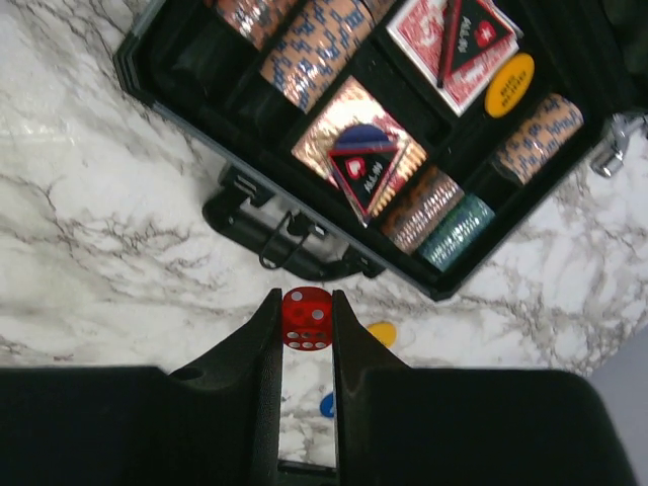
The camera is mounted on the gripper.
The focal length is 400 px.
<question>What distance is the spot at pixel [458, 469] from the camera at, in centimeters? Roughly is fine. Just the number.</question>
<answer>3</answer>
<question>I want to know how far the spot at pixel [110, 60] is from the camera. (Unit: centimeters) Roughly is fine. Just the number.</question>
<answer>24</answer>
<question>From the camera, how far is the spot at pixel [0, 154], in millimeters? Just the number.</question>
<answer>243</answer>
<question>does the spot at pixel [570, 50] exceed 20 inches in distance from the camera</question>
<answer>Nope</answer>
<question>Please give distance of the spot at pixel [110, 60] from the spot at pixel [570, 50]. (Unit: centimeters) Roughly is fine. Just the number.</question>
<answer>31</answer>
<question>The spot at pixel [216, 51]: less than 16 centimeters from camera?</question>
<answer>Nope</answer>
